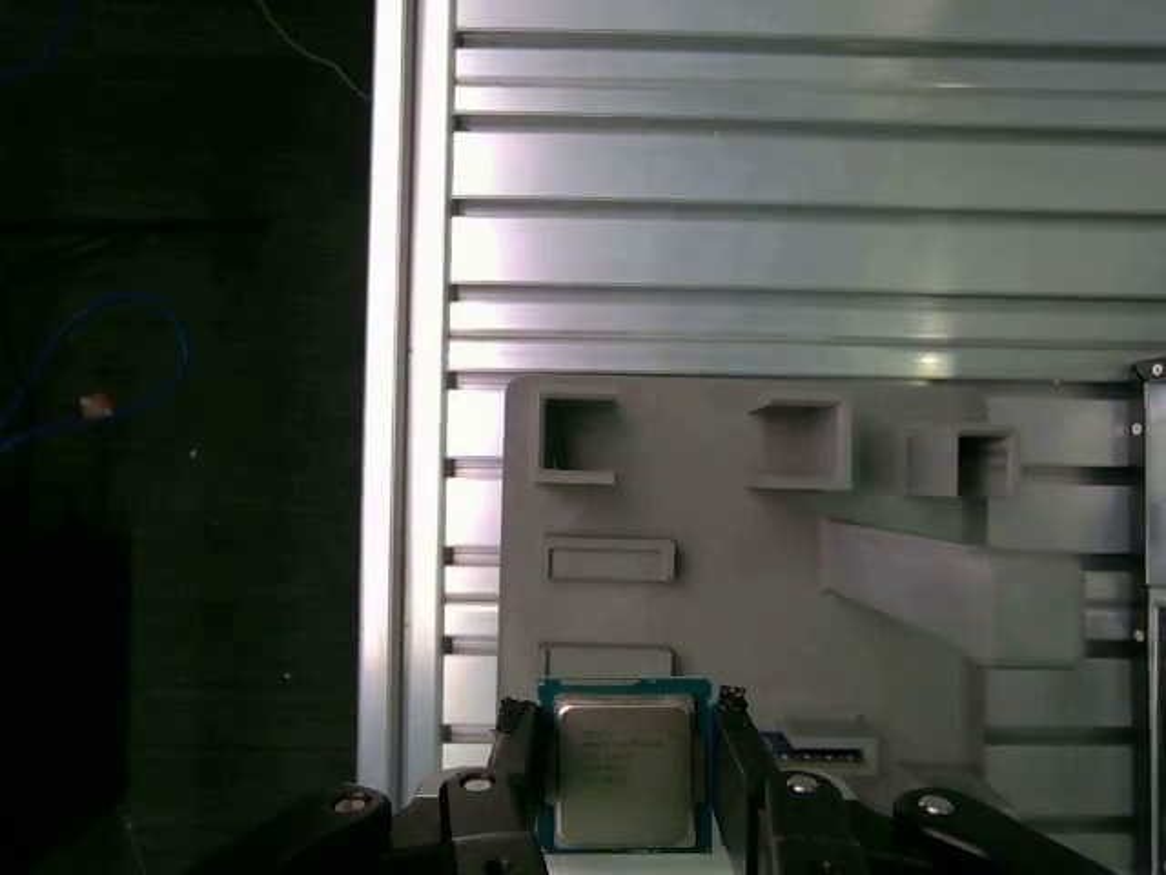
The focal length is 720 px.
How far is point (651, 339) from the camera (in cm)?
33.0
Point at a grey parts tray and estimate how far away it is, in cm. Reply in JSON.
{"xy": [767, 536], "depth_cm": 32.0}
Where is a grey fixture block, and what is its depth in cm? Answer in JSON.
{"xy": [1010, 609], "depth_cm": 18.2}
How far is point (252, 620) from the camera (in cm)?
115.0
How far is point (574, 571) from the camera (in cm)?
31.1
